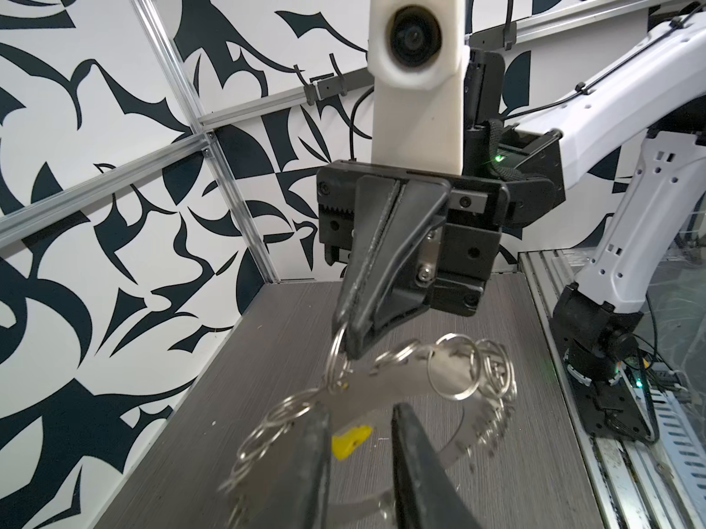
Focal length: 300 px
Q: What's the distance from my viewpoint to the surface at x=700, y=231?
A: 58.0 centimetres
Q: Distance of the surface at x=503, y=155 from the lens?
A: 24.7 centimetres
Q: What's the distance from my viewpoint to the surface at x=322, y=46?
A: 58.0 centimetres
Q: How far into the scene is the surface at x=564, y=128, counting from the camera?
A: 23.7 centimetres
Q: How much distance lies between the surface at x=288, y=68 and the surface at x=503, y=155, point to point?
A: 55.0 centimetres
